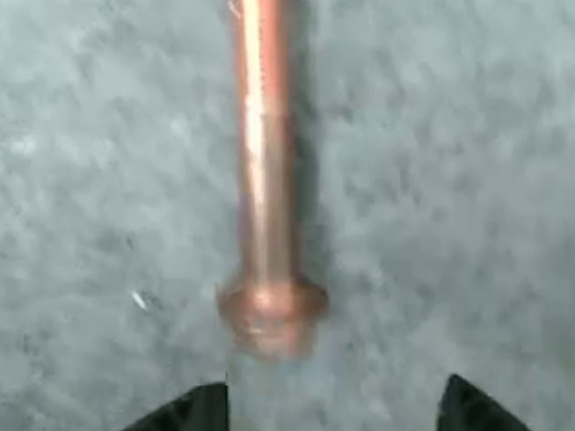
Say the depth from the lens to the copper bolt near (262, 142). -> 14.8cm
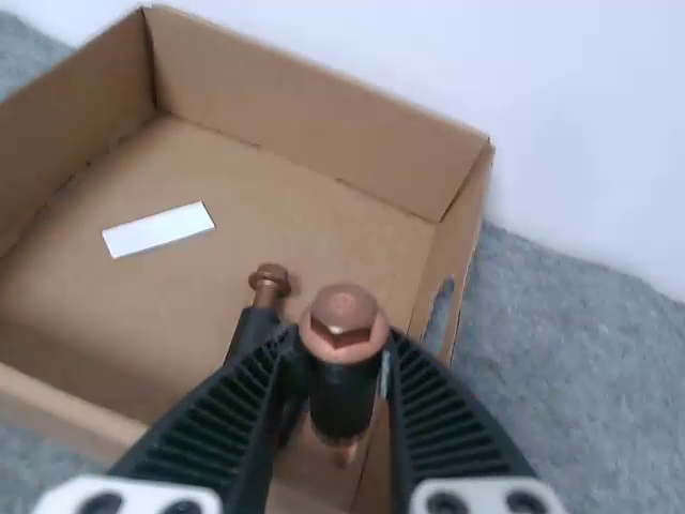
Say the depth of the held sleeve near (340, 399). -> 11.9cm
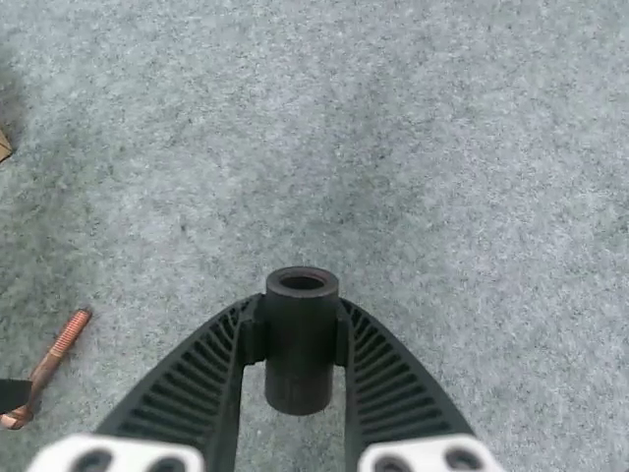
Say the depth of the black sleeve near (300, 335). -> 12.2cm
